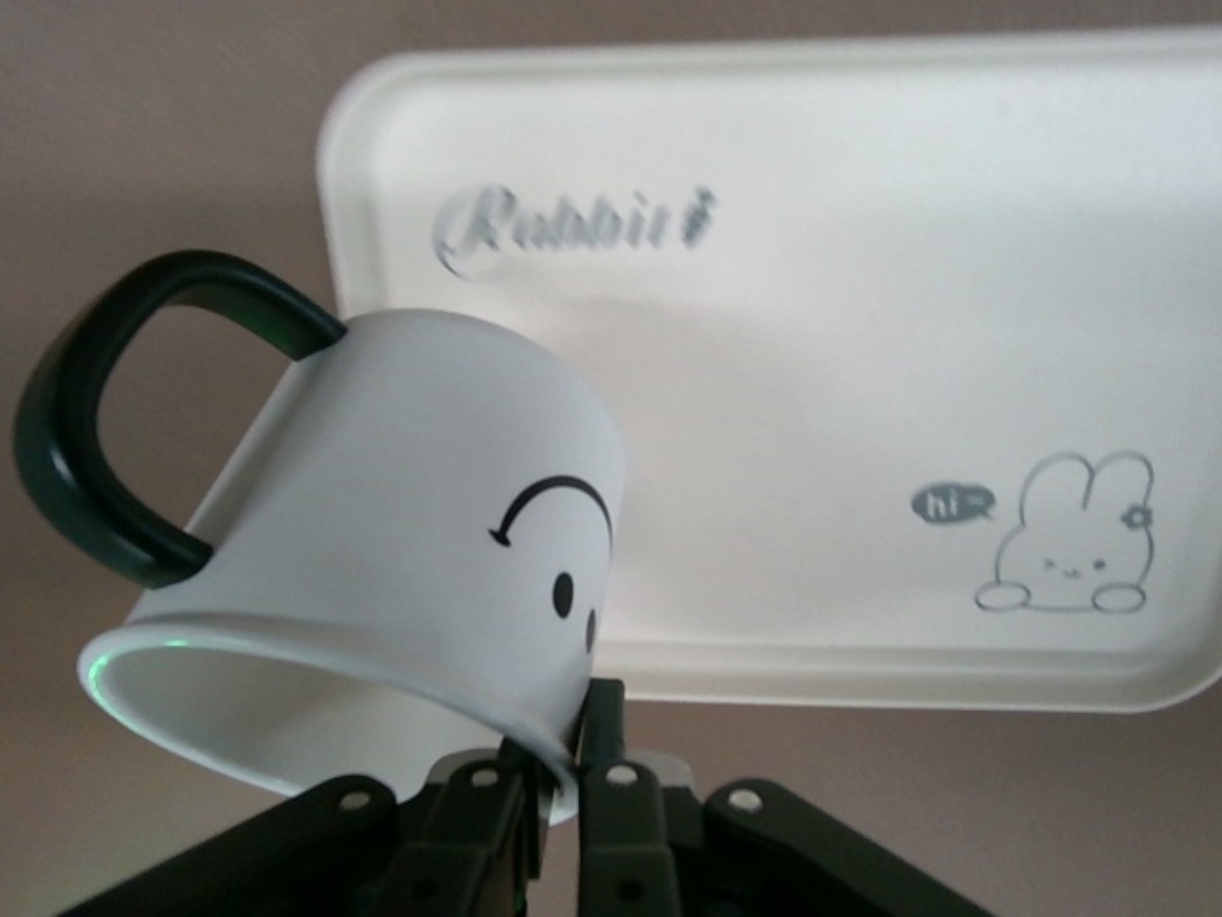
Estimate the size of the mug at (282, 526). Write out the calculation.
Actual size: about 10.0 cm
Edge pixels: (27, 489), (607, 575)
Size in pixels = sqrt((607 - 27)^2 + (575 - 489)^2) = 586 px
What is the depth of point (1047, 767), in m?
0.30
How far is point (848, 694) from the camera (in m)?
0.28
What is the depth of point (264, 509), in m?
0.12
